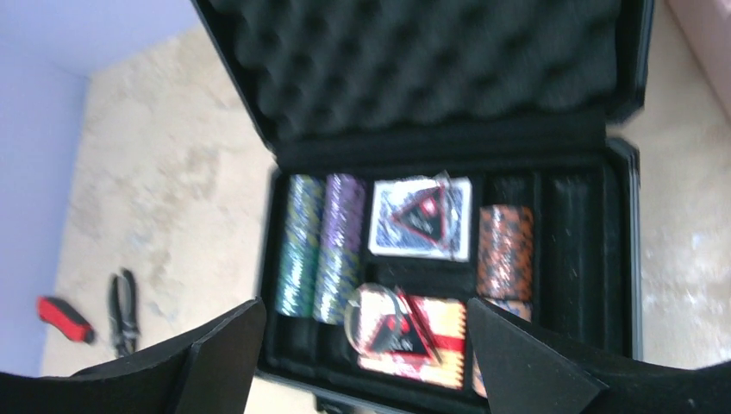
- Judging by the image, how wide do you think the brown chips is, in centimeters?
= 3.8
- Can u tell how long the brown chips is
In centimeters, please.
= 7.0
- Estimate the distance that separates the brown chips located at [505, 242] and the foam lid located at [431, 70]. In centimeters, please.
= 14.3
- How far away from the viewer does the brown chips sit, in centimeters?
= 27.8
